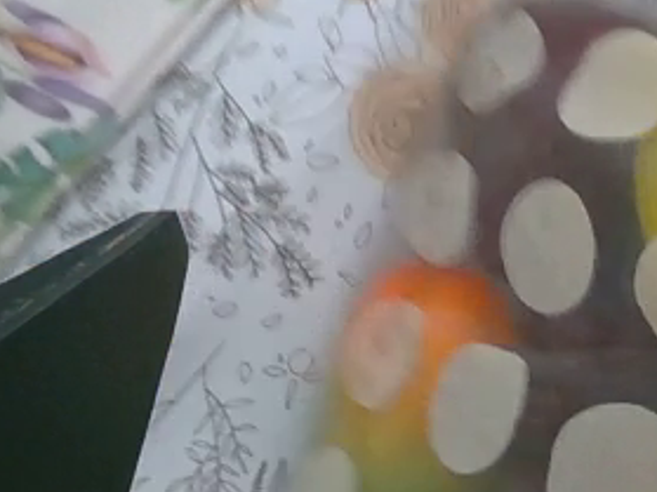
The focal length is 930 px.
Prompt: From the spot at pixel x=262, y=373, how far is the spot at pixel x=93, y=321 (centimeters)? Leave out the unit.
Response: 19.0

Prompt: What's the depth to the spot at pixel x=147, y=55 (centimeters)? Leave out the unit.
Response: 30.2

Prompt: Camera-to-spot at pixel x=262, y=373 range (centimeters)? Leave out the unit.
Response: 31.0

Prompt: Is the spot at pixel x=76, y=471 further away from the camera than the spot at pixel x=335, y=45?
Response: no

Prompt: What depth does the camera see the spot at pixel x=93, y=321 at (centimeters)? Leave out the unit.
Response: 12.2

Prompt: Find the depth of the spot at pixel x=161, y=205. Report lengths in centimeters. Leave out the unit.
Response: 30.9

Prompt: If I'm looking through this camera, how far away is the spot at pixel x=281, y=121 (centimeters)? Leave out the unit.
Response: 30.7

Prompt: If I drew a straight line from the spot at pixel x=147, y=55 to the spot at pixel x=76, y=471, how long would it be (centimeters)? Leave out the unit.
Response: 20.4

